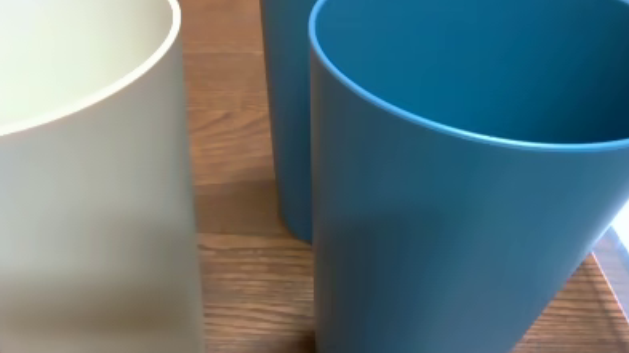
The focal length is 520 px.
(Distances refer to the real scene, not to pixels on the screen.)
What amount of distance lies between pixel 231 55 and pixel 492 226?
1.232 ft

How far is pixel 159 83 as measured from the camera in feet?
0.389

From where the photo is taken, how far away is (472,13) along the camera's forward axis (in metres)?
0.167

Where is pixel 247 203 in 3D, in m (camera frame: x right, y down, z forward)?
(-0.041, 0.017, 0.317)

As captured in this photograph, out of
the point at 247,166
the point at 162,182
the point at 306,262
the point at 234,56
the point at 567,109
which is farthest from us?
the point at 234,56

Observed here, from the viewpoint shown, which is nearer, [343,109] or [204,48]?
[343,109]

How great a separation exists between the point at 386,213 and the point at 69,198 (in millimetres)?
72

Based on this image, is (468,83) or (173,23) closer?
(173,23)

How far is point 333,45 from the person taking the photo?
15.2 centimetres

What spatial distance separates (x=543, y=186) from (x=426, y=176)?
0.072 feet

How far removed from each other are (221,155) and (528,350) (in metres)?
0.217

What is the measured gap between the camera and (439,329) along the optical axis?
0.478ft

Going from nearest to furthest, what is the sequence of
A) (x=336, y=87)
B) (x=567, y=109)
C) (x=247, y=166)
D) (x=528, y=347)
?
(x=336, y=87) < (x=567, y=109) < (x=528, y=347) < (x=247, y=166)

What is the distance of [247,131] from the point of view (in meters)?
0.371

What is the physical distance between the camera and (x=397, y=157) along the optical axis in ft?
0.360

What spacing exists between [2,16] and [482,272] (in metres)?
0.154

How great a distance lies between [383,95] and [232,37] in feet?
1.078

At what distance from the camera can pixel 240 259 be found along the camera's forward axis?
0.927 feet

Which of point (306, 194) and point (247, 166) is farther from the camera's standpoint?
point (247, 166)

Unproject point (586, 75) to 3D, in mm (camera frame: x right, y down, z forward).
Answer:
(78, -29, 157)

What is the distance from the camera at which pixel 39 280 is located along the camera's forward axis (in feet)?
0.405

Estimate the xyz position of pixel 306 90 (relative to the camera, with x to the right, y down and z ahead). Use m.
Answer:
(-0.004, -0.038, 0.238)

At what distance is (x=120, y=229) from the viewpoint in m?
0.128
